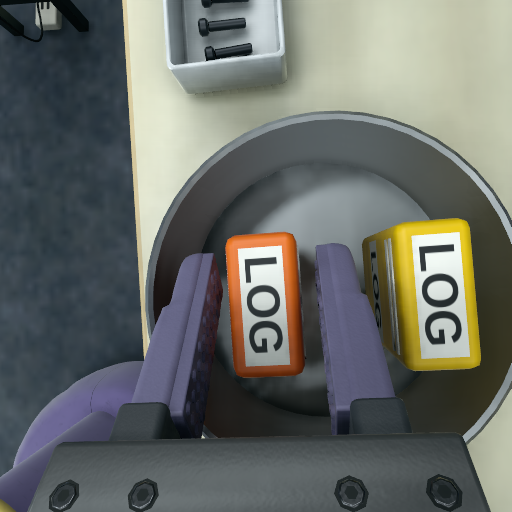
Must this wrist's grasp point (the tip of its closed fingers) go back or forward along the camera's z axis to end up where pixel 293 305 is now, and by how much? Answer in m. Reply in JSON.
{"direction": "back", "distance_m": 0.021}

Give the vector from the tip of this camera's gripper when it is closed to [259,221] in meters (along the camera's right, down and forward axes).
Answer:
(-0.002, -0.019, 0.040)

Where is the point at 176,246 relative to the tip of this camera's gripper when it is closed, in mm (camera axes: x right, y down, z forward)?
(-31, -7, 7)

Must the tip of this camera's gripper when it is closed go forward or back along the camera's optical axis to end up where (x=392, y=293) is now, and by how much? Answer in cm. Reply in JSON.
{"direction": "back", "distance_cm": 1.8}

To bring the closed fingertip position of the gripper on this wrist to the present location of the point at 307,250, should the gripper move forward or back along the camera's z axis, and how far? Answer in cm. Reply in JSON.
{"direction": "forward", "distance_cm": 3.8}

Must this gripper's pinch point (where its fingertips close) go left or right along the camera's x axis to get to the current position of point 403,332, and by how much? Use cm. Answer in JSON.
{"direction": "right", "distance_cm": 3.6}

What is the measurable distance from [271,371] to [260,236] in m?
0.04

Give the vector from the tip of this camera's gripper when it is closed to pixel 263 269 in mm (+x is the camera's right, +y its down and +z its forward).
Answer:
(-2, 0, -21)

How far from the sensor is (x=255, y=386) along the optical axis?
16.9 centimetres

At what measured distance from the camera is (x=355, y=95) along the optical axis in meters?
0.17

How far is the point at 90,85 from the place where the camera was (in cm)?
98.2

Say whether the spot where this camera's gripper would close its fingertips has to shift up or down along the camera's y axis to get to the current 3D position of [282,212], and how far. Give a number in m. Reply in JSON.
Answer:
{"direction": "up", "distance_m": 0.022}

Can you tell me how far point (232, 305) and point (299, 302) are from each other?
1.8 cm

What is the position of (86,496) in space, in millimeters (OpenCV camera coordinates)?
(-27, 38, 63)

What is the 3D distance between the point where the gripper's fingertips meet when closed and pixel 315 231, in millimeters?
46

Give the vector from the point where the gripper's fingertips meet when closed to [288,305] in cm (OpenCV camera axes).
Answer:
(0.5, 0.9, -2.1)

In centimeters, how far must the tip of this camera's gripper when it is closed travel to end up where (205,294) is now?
2.6

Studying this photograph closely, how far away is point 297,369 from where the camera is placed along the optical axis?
10.9 centimetres

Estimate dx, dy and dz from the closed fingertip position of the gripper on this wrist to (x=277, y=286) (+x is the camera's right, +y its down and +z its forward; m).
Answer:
(0.002, 0.004, -0.021)

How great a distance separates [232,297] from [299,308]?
0.061ft
